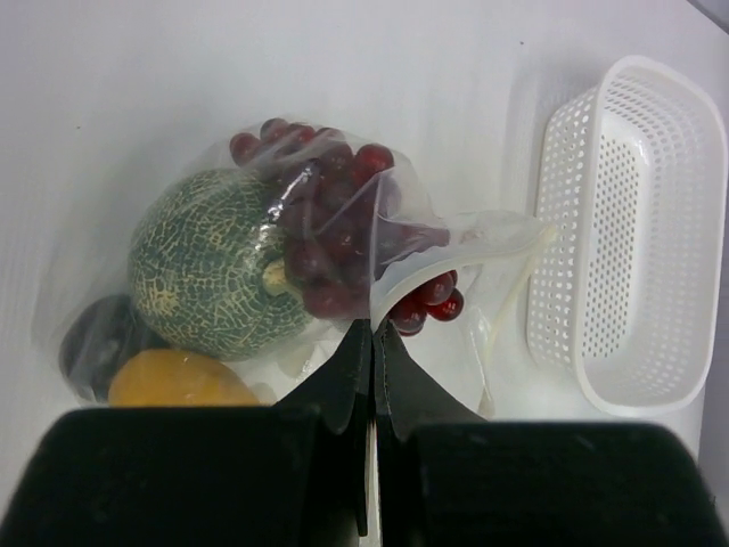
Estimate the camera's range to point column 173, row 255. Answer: approx. 23.3 centimetres
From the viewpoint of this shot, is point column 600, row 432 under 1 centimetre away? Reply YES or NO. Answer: NO
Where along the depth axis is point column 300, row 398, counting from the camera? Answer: approx. 8.4 centimetres
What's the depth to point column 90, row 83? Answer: approx. 29.5 centimetres
